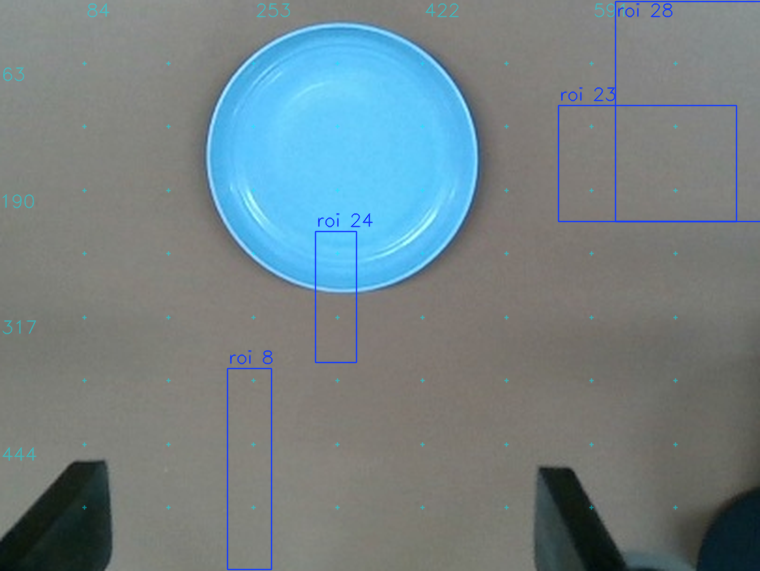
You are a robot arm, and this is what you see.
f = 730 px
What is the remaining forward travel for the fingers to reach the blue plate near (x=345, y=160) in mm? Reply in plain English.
That'd be 395 millimetres.

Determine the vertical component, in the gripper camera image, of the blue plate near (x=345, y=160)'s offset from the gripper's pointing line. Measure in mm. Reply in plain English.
It's 60 millimetres up.

